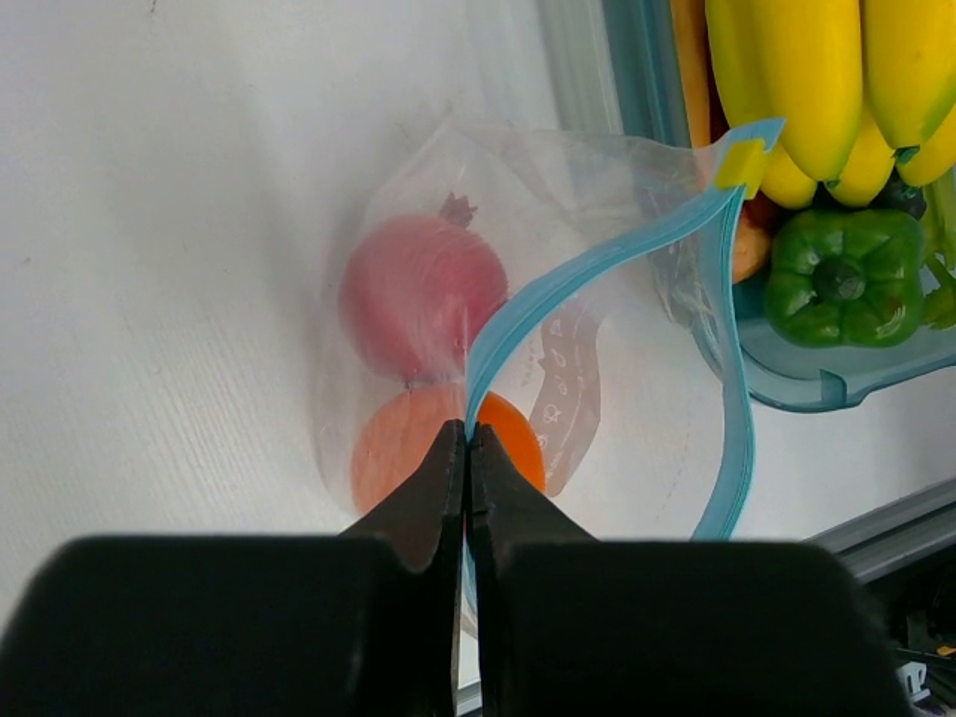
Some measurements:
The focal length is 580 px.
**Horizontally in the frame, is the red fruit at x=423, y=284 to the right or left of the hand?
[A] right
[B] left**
B

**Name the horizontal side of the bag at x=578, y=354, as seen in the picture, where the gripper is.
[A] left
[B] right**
A

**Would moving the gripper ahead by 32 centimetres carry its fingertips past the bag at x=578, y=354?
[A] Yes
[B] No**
A

